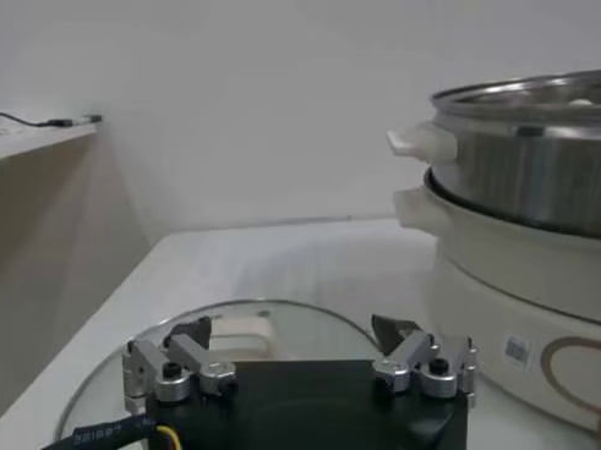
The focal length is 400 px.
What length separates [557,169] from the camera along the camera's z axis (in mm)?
240

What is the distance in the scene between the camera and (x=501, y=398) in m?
0.317

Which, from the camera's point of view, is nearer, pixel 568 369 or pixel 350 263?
pixel 568 369

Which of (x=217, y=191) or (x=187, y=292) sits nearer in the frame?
(x=187, y=292)

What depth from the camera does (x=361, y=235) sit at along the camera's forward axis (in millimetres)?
642

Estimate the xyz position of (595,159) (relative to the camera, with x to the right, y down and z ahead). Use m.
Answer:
(0.157, -0.035, 0.225)

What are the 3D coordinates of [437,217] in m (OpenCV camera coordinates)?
(0.108, -0.006, 0.328)

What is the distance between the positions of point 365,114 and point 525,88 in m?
0.263

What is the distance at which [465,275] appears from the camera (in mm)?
328

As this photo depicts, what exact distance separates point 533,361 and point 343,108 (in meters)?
0.471

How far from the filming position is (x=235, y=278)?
0.537 meters

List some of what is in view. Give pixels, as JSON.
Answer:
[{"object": "glass lid", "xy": [280, 330]}]

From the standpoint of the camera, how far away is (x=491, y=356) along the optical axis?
12.36 inches

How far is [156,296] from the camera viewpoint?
19.86 inches

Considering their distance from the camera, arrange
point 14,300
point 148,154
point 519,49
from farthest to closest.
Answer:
1. point 14,300
2. point 148,154
3. point 519,49

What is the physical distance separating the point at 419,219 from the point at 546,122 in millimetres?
121

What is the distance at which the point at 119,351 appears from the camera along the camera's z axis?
15.74 inches

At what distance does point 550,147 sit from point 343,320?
25.2 cm
